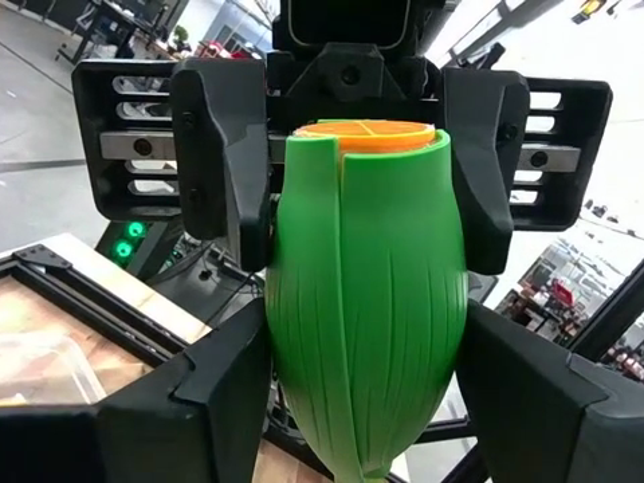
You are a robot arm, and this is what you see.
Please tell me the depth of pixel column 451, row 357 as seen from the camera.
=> I'd say 9.0 cm.
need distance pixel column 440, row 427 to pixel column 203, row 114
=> Roughly 62.3 cm in a straight line.
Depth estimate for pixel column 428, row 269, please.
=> Roughly 8.2 cm from the viewpoint.
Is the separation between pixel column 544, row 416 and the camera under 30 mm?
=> nope
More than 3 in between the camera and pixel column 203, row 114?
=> yep
